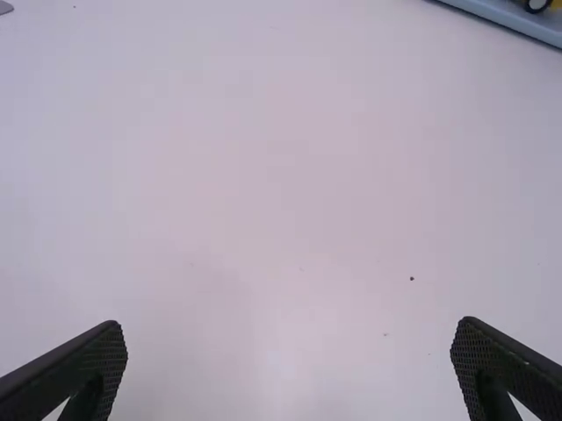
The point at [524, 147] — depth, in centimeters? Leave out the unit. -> 27.3
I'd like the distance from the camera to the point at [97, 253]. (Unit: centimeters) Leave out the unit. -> 17.4
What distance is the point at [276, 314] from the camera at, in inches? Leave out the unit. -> 6.7
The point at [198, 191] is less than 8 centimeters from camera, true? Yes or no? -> no
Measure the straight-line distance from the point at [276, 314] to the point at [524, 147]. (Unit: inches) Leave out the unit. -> 9.6
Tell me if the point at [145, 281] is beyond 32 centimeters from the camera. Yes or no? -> no
